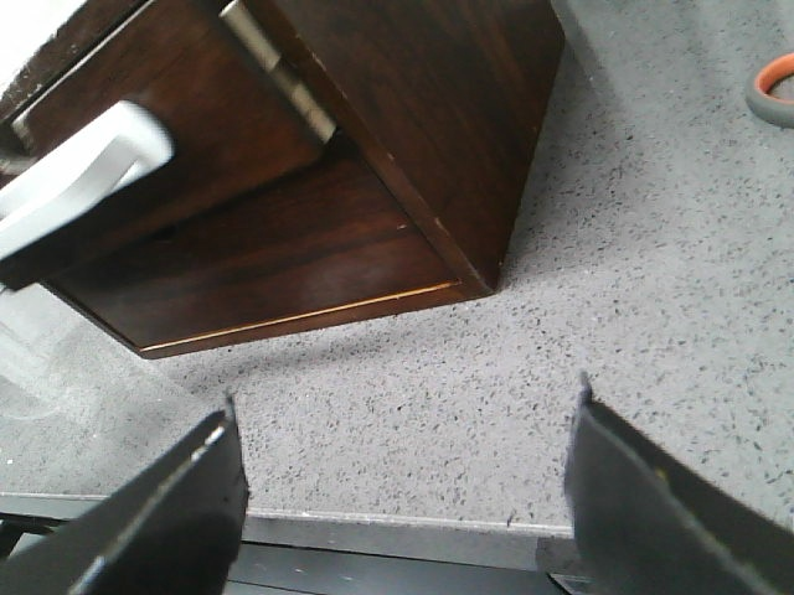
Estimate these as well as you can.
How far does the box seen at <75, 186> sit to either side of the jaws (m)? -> Left 0.132 m
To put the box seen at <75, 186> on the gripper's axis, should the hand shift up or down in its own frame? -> Up
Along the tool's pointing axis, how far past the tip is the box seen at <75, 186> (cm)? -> 15.2 cm
